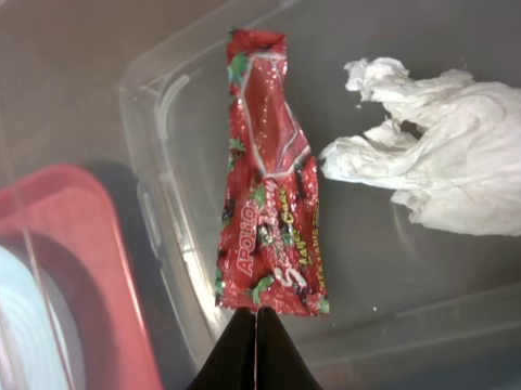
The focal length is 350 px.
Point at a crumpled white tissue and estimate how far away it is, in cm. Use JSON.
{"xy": [465, 152], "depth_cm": 12.6}
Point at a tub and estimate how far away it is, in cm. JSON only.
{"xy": [519, 314], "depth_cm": 14.5}
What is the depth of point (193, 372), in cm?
19.1
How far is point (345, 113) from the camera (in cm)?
17.4
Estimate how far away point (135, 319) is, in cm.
20.8
